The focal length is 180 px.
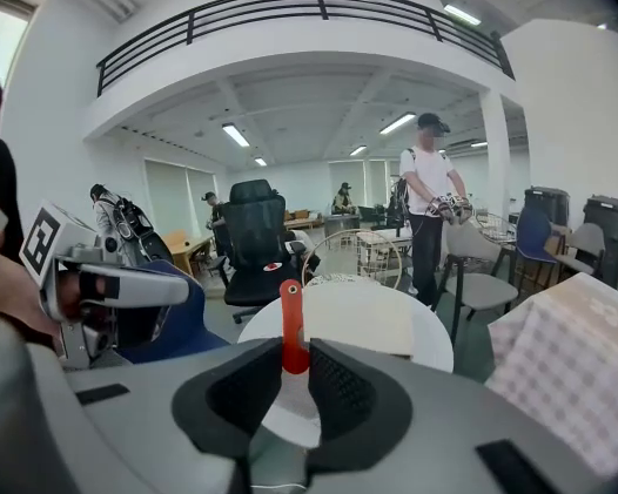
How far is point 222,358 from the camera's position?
0.07 metres

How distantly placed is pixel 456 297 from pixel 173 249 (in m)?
3.75

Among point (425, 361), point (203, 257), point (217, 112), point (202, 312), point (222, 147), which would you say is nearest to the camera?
point (425, 361)

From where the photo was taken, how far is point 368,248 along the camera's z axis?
1.78 metres

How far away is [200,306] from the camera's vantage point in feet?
2.32

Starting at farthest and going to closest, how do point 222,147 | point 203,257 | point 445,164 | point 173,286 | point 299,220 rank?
point 299,220, point 222,147, point 203,257, point 445,164, point 173,286

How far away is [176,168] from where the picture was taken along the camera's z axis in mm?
3350

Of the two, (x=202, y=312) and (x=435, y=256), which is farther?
(x=435, y=256)

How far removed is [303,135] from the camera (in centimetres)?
401.5

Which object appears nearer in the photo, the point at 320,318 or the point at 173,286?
the point at 173,286

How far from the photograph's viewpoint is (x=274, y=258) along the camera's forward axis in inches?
57.20

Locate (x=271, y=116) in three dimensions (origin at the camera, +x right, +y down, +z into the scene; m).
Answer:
(-0.665, -2.456, 2.867)

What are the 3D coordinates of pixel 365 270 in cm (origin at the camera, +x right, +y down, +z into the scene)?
(65.2, 26.5, 196.8)

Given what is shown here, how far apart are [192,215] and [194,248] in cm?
186.6

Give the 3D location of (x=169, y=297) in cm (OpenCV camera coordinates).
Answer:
(-12.0, 4.3, 12.4)

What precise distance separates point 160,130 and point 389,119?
455.9cm

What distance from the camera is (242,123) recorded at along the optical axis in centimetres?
290.1

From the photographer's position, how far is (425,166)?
1.18m

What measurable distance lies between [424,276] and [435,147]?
3.554 ft

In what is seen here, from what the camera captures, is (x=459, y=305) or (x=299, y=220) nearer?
(x=459, y=305)

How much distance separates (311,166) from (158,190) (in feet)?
13.47

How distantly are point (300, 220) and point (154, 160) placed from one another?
4.06 m

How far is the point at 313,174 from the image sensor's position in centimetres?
521.4
